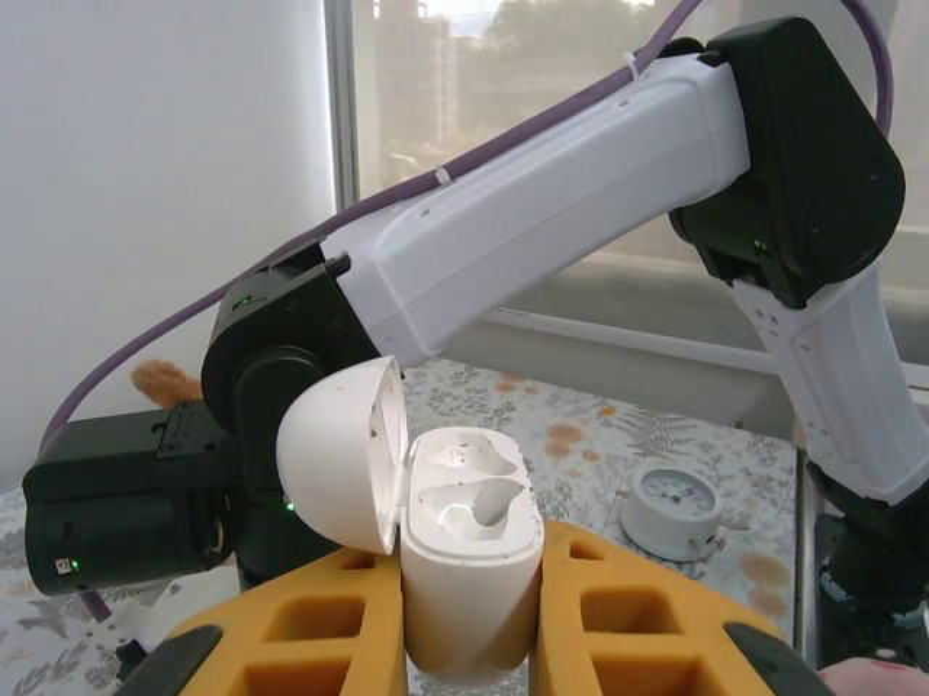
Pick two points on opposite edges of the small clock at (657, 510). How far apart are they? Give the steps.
True size ≈ 8.5 cm
Edge pixels: (622, 500), (718, 527)
Apparent size = √((718 - 622)² + (527 - 500)²) = 100 px
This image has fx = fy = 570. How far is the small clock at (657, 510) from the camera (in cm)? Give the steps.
Distance from the camera = focal length × true size / apparent size = 570 × 8.5 / 100 = 48.5 cm
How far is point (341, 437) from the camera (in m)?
0.076
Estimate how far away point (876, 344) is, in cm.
31.5
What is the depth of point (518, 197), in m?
0.225
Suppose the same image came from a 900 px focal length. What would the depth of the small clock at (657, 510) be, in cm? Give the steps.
Distance from the camera = focal length × true size / apparent size = 900 × 8.5 / 100 = 76.5 cm
